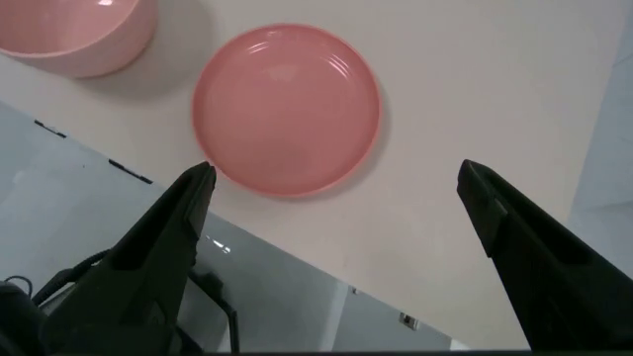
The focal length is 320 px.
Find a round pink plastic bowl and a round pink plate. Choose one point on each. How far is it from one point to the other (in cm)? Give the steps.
Round pink plastic bowl: at (84, 28), depth ≈ 33.2 cm
Round pink plate: at (287, 97), depth ≈ 31.3 cm
Offset across the image ≈ 22.5 cm
Depth offset = 33.2 - 31.3 = 1.9 cm
Total distance = √(offset across the image² + depth offset²) = √(22.5² + 1.9²) = 22.6 cm
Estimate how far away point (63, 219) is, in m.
1.056
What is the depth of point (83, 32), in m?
0.331
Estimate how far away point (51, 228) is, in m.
1.048
